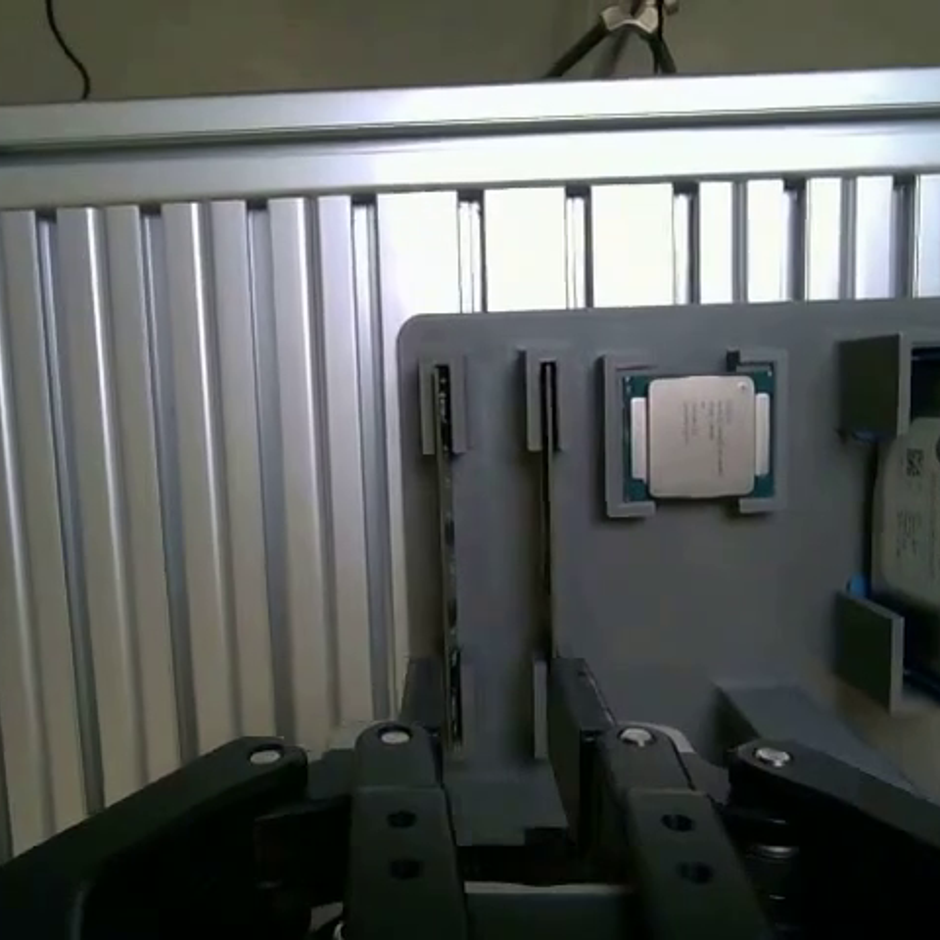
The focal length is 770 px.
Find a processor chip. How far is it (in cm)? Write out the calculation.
Pixel: (704, 449)
Edge pixels: (645, 436), (768, 436)
Span in pixels = 768 − 645 = 123 px
Physical span ≈ 4.4 cm
Depth = focal length × physical span ÷ span in pixels = 770 × 4.4 ÷ 123 = 27.5 cm
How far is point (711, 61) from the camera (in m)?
1.00
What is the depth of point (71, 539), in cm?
30.4
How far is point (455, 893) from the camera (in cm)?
7.3
